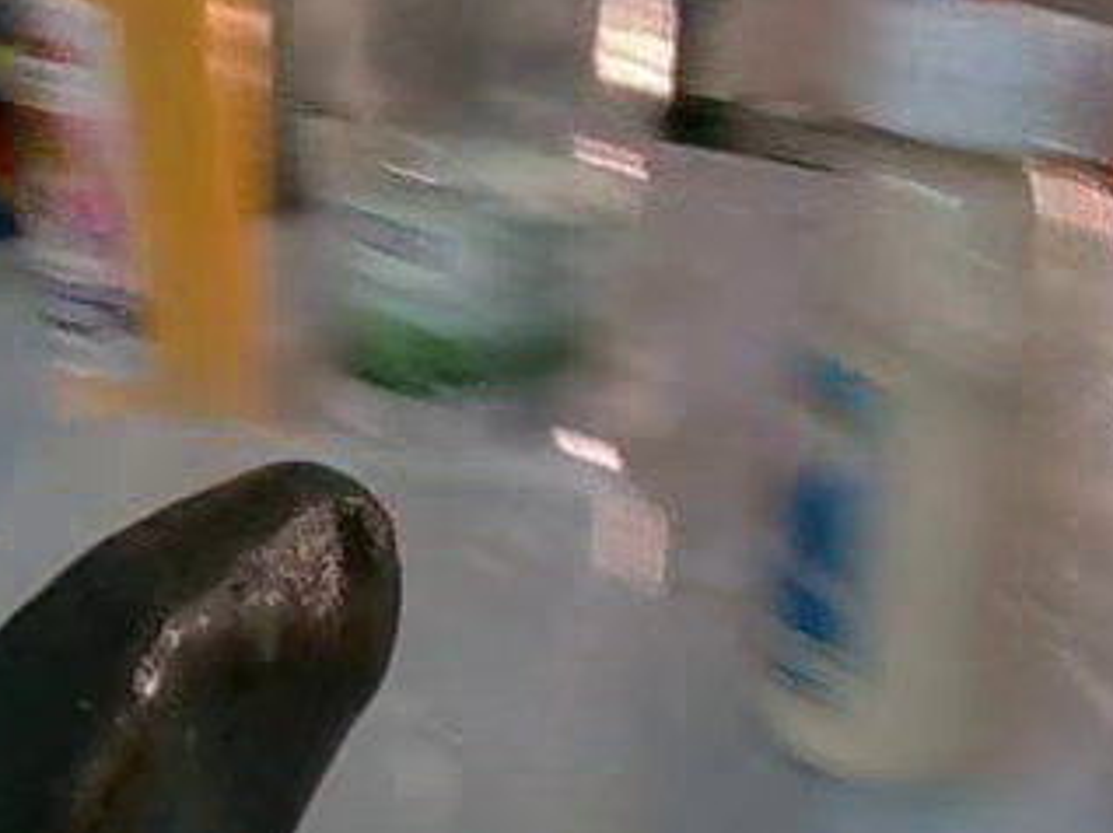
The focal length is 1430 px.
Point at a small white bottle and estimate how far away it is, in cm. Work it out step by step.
Location: (960, 92)
Opposite edges: (893, 783), (996, 3)
Size in the image = sqrt((996 - 893)^2 + (783 - 3)^2) = 787 px
Physical size: about 14.5 cm
Depth = focal length * physical size / size in the image = 1430 * 14.5 / 787 = 26.3 cm
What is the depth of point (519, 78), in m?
0.294
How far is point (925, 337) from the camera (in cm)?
25.5
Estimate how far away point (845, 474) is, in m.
0.273
